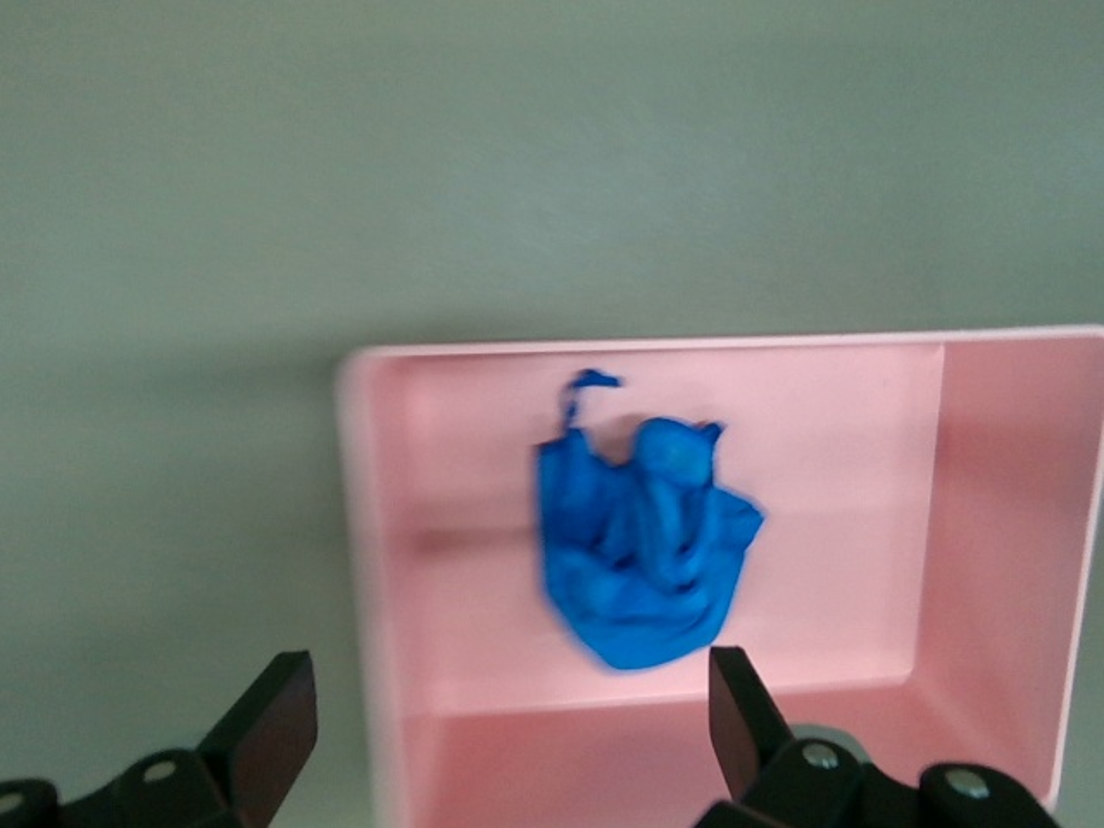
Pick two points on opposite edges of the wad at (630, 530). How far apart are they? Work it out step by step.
Actual span ≈ 12.2 cm
Edges: (537, 488), (738, 579)
Span in pixels = √((738 − 537)² + (579 − 488)²) = 221 px
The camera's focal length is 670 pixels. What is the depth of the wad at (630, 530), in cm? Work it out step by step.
Depth = focal length × actual span / span in pixels = 670 × 12.2 / 221 = 37.0 cm
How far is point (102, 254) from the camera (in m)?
0.325
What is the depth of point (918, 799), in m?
0.098
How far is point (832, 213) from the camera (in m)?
0.349
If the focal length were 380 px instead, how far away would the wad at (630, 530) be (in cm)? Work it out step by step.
Depth = focal length × actual span / span in pixels = 380 × 12.2 / 221 = 21.0 cm
